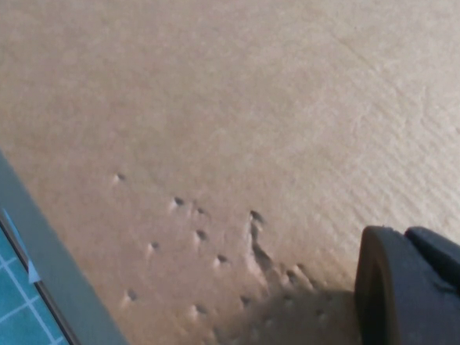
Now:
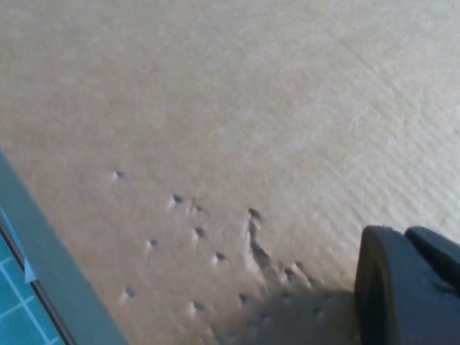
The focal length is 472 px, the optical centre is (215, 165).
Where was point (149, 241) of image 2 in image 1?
[150, 244]
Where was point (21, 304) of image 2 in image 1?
[26, 304]
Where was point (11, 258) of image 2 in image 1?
[15, 259]
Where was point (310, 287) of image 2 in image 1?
[312, 289]
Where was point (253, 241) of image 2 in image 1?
[254, 243]
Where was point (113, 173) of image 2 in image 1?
[115, 176]
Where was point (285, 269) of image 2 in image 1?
[287, 271]
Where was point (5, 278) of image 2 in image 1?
[10, 277]
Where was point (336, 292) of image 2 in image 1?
[338, 293]
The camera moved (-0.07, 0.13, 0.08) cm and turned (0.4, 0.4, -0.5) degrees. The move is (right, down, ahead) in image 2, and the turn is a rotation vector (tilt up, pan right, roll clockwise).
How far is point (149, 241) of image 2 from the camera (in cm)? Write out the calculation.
In image 1: (150, 244)
Lens distortion: small
With the camera's turn undone = (150, 244) rotated by (-0.4, -0.4, 0.5) degrees = (146, 247)
Parallax in y = 247 - 241 = 6 px, too small to triangulate
Estimated depth ≈ 11.7 cm
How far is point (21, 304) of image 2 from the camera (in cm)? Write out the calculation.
In image 1: (26, 304)
Lens distortion: small
With the camera's turn undone = (26, 304) rotated by (-0.4, -0.4, 0.5) degrees = (21, 306)
Parallax in y = 306 - 304 = 2 px, too small to triangulate
Estimated depth ≈ 35.8 cm
